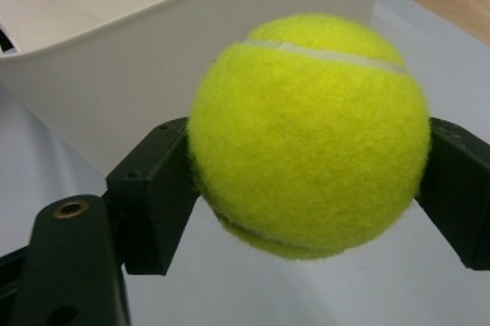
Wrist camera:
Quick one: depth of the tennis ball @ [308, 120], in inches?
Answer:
2.8 in
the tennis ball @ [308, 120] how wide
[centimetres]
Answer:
6.1 cm
